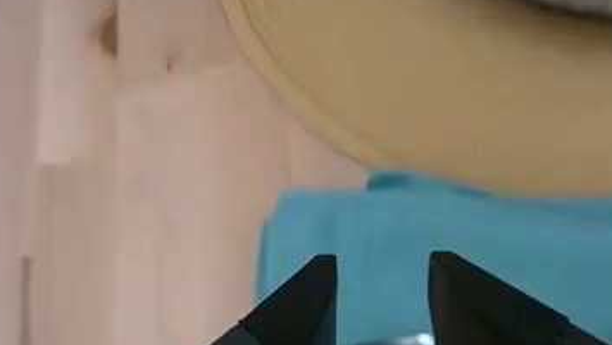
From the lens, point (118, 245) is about 27 cm away.
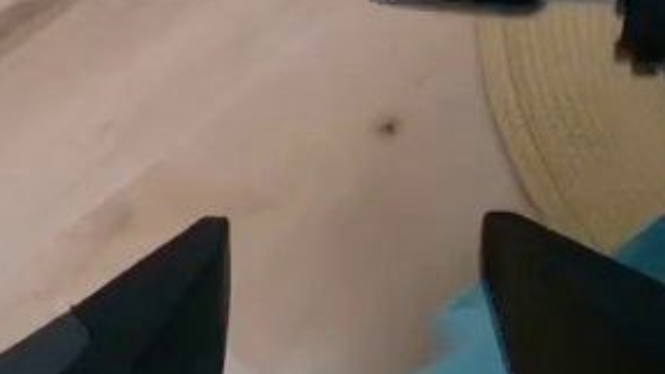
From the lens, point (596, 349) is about 8 cm away.
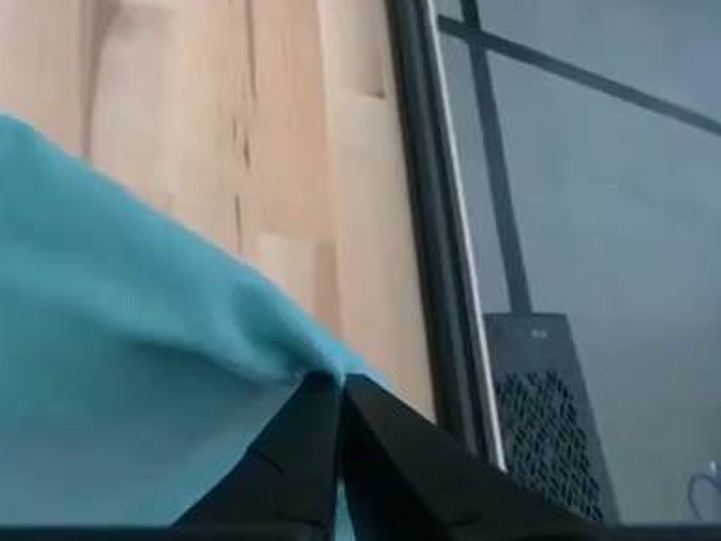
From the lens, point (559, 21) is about 221 cm away.
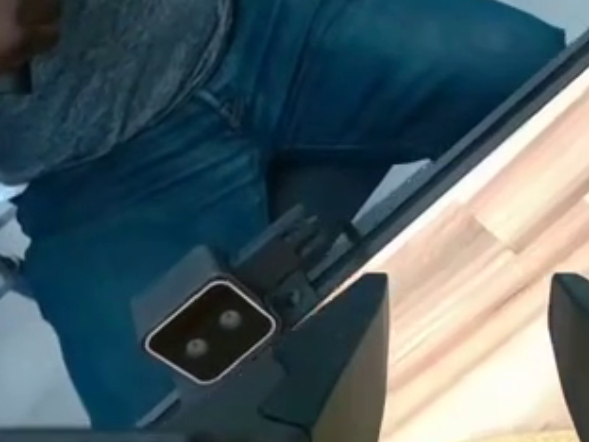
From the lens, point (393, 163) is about 72 cm away.
